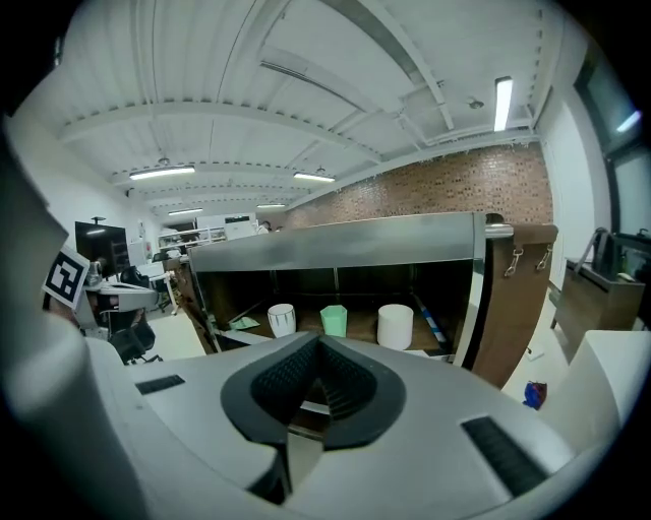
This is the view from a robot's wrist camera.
nearer to lens (the spot at x=400, y=257 / the spot at x=361, y=209)	The spot at x=400, y=257.
nearer to lens (the spot at x=410, y=157 / the spot at x=333, y=216)	The spot at x=410, y=157.
nearer to lens (the spot at x=306, y=118 / the spot at x=389, y=342)	The spot at x=389, y=342.
the spot at x=378, y=197 depth from viewpoint	3.58 meters.
the spot at x=361, y=209 to the spot at x=410, y=157 dist	1.77 meters.
